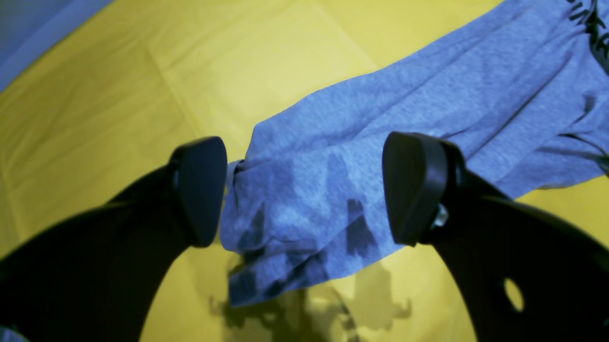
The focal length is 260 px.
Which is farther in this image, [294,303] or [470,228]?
[294,303]

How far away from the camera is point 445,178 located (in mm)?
69

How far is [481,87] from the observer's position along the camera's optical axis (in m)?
0.277

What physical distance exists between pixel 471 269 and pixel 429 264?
215mm

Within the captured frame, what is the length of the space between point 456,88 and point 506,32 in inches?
3.18

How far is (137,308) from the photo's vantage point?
6.3 centimetres

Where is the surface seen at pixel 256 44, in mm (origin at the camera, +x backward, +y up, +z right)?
(-323, 162, -67)

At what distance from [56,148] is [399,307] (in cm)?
44.6

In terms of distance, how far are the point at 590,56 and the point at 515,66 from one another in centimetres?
8.5

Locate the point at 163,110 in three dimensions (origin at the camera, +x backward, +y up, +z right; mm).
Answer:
(-317, 78, -179)

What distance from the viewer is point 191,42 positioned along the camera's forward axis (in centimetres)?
33.3

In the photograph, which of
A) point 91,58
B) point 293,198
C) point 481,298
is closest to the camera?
point 481,298

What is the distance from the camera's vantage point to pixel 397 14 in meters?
0.314

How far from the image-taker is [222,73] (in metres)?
0.320

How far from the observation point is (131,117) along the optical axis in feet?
1.050

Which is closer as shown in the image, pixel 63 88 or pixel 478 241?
pixel 478 241

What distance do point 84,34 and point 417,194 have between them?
1.605ft

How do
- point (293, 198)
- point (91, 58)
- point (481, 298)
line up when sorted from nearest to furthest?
point (481, 298) < point (293, 198) < point (91, 58)

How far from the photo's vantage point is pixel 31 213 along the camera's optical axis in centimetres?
30.9

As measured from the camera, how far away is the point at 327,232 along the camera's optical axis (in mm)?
253

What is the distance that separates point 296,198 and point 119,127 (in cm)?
24.7

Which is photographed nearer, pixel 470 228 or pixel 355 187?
pixel 470 228

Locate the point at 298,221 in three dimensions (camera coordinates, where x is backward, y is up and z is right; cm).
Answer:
(-25.0, -4.6, -1.1)
